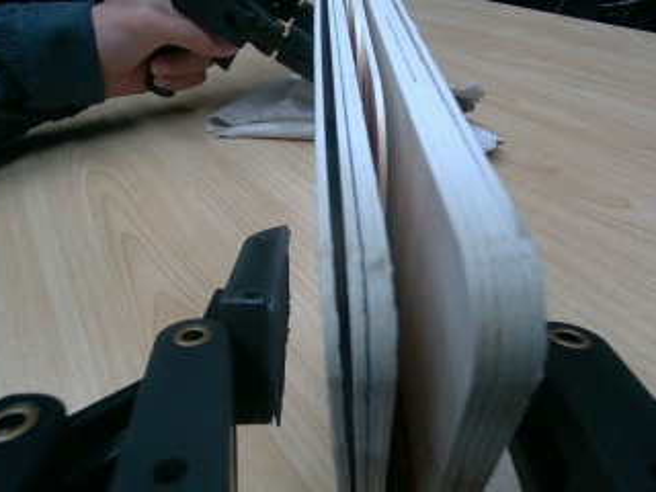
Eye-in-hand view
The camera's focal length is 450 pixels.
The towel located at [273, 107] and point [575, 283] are 9 in apart.
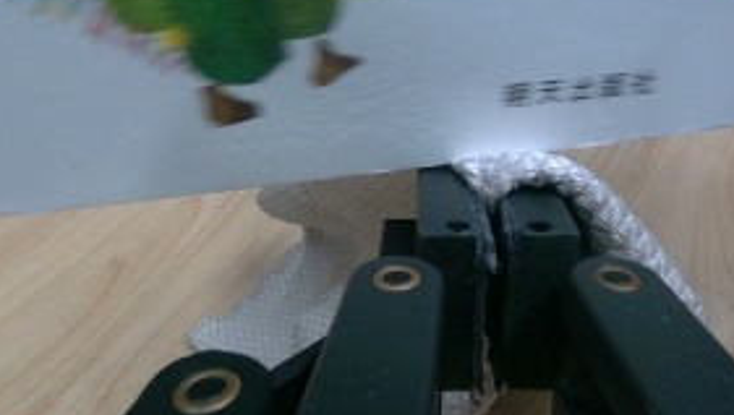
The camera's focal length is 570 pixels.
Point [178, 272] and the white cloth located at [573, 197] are 7 in apart.
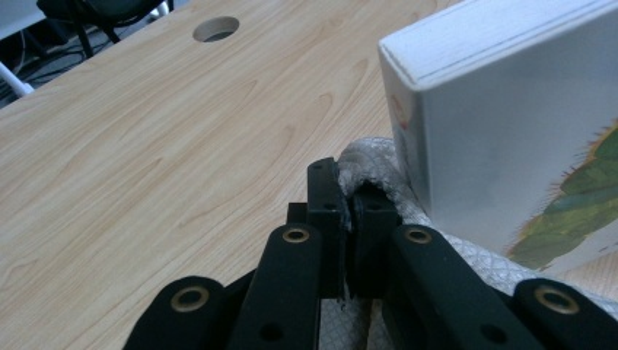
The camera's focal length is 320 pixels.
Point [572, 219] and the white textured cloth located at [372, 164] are 3 in apart.
